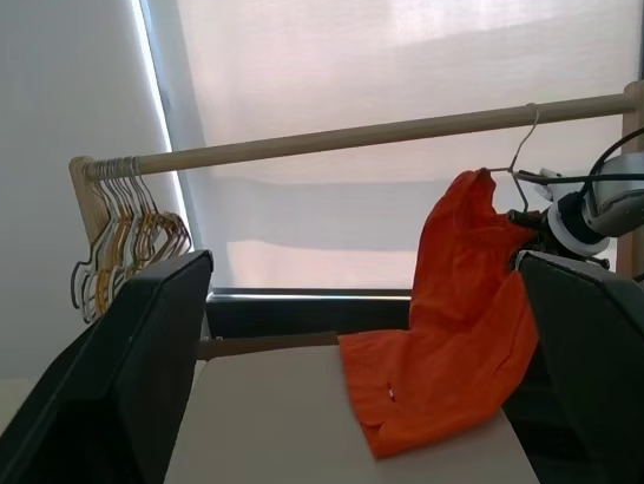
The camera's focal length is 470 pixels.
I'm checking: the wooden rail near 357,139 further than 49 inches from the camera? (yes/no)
no

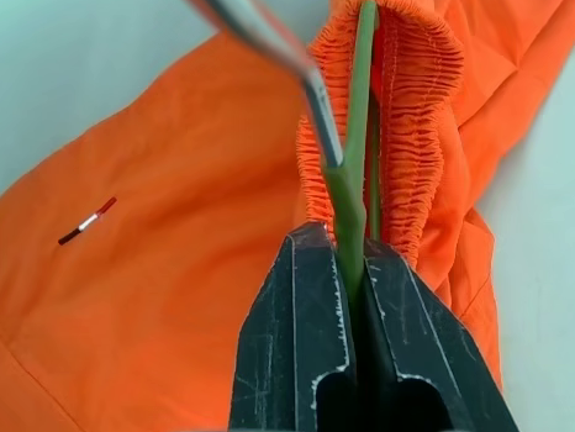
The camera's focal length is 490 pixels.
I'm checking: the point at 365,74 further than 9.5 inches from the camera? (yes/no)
no

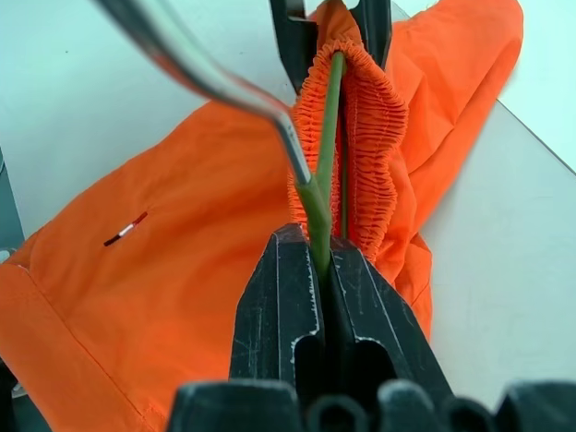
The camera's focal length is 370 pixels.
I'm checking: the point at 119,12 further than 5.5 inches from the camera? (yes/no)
no

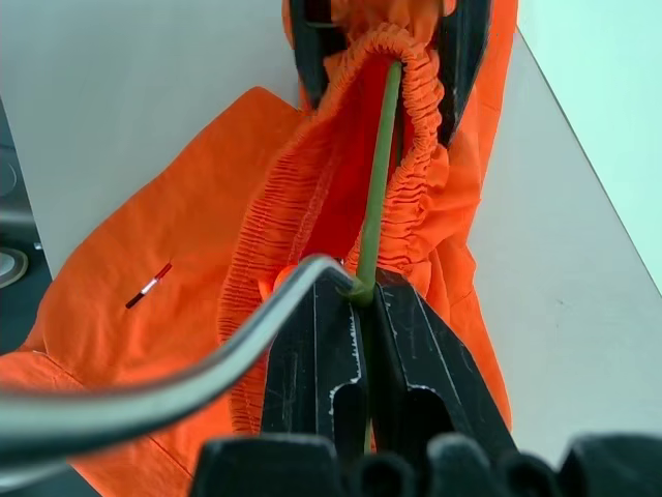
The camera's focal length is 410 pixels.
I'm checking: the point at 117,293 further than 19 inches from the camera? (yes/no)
no

